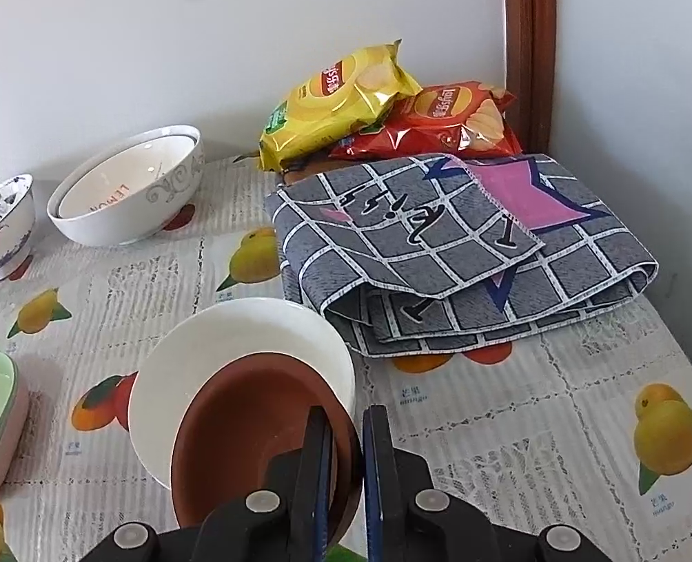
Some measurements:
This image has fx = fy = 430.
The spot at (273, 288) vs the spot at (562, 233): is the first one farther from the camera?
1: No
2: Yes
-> 2
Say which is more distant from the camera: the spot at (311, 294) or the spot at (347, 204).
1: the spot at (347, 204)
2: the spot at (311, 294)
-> 1
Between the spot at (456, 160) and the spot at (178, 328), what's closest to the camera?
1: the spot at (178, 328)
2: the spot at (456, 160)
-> 1
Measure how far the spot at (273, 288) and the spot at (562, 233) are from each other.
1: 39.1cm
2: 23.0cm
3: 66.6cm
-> 2
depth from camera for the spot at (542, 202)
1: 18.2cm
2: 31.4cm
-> 2
